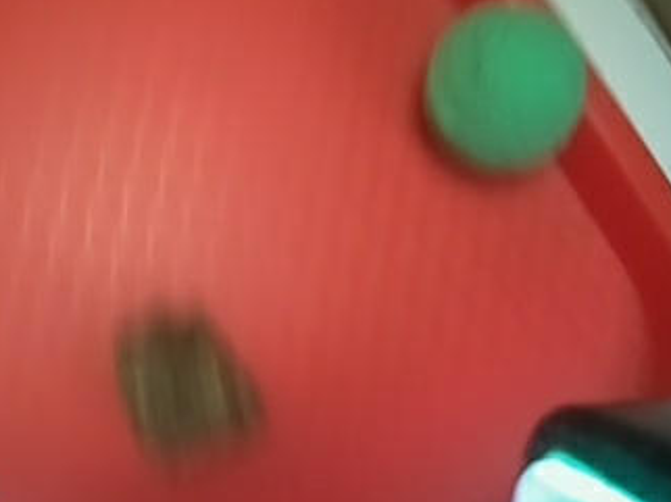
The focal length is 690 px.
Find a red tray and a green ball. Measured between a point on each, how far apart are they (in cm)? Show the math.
Red tray: pixel (109, 82), depth ≈ 18.7 cm
Green ball: pixel (507, 80), depth ≈ 16.7 cm
Difference across the image ≈ 10.2 cm
Depth difference = 18.7 - 16.7 = 2.0 cm
Total distance = sqrt(difference across the image^2 + depth difference^2) = sqrt(10.2^2 + 2.0^2) = 10.4 cm
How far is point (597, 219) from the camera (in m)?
0.201
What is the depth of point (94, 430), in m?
0.180
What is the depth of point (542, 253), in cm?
20.0
